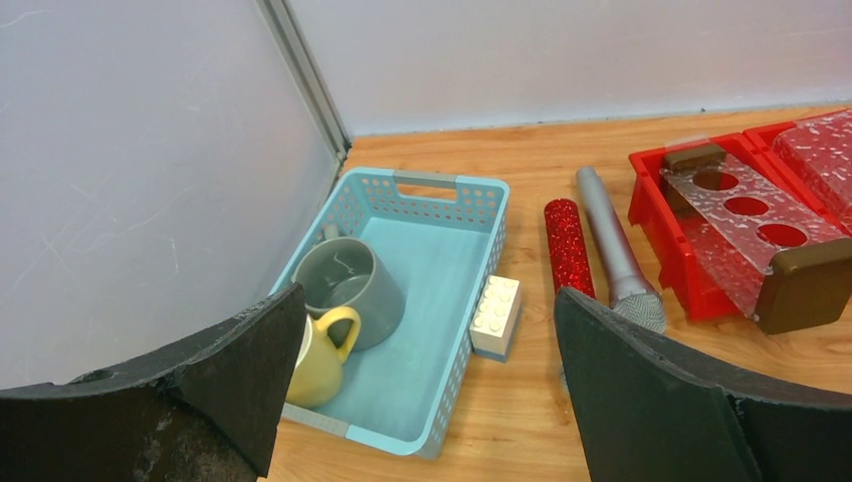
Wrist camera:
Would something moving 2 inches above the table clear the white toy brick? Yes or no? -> No.
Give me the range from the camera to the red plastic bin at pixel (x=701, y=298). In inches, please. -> 15.5 inches.
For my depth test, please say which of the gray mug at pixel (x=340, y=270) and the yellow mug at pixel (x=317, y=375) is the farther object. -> The gray mug.
